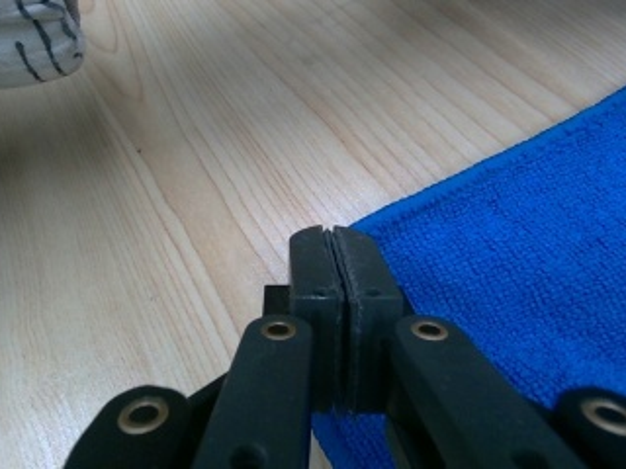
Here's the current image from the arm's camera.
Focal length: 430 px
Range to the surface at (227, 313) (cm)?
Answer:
13.7
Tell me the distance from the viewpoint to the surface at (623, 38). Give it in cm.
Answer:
16.9
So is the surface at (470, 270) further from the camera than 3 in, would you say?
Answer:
yes
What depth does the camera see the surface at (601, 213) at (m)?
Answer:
0.137
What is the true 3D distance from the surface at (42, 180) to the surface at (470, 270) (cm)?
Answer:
16.8
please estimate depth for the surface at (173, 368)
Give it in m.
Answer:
0.131
